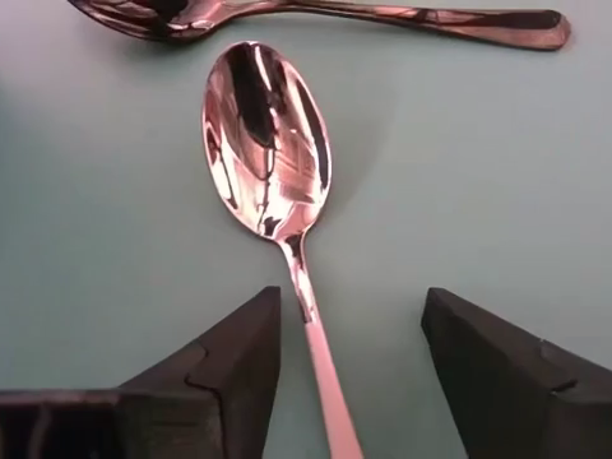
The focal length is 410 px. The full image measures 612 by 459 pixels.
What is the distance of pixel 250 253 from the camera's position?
0.11 metres

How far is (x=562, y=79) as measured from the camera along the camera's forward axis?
0.12m

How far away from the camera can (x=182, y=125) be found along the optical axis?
121 mm

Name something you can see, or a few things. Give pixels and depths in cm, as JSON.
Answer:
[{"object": "orange-handled spoon", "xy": [268, 140], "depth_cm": 10.2}]

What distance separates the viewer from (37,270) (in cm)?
10.8

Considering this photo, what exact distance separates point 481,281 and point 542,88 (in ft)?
0.21

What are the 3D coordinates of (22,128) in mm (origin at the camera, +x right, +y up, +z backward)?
(-83, 30, -123)

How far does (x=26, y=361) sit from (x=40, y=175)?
0.166 ft

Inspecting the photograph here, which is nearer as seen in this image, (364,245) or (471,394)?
(471,394)

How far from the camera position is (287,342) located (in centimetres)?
10.1

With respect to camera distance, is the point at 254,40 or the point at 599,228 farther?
the point at 254,40

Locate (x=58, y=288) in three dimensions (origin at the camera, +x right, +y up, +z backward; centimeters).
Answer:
(-6.3, -1.5, -10.6)

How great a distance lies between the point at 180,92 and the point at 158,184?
30 millimetres

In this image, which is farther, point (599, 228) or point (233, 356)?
point (599, 228)

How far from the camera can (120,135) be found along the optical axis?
0.396 feet

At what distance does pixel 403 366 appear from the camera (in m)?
0.10

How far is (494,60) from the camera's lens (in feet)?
0.41

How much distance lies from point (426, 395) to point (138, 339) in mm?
70
